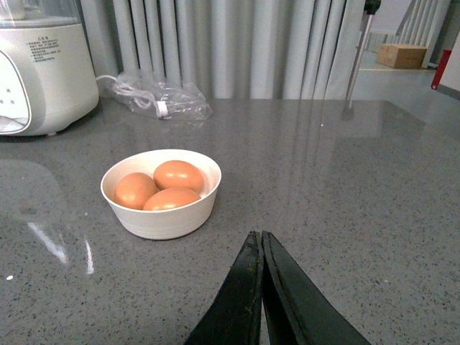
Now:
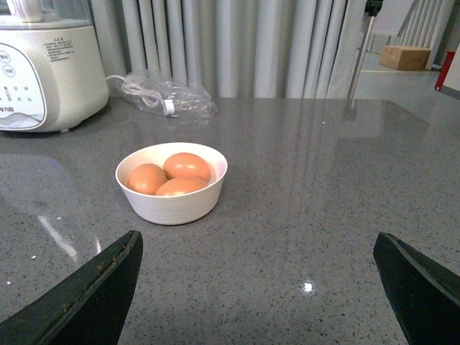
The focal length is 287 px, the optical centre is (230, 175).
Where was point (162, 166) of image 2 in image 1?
[151, 175]
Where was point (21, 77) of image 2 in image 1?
[2, 79]
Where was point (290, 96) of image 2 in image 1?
[287, 97]
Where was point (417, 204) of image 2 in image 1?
[422, 214]
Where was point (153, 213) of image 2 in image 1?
[141, 227]
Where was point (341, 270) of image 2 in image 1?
[343, 291]
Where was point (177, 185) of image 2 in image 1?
[168, 197]
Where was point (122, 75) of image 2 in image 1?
[113, 75]
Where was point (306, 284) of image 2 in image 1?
hidden
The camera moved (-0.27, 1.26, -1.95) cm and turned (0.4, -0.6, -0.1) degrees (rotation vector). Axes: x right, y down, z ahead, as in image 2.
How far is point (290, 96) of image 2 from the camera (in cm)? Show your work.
Same point in image 1: (287, 97)
Lens distortion: small
With the camera's turn undone = (287, 97) rotated by (-0.4, 0.6, 0.1) degrees = (290, 99)
Disparity in y = 99 − 96 = 3 px, too small to triangulate
Estimated depth ≈ 73.0 cm
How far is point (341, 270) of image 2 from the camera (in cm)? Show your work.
Same point in image 1: (343, 291)
Lens distortion: small
With the camera's turn undone = (343, 291) rotated by (-0.4, 0.6, 0.1) degrees = (347, 294)
Disparity in y = 294 − 270 = 24 px
Pixels from centre = 294 − 175 = 119 px
Depth = (focal length × move down − pixels from centre × move ahead) / disparity = (287 × 1.26 − 119 × (-1.95)) / 24 = (361.62 − (-232.05)) / 24 = 593.67 / 24 = 24.7 cm
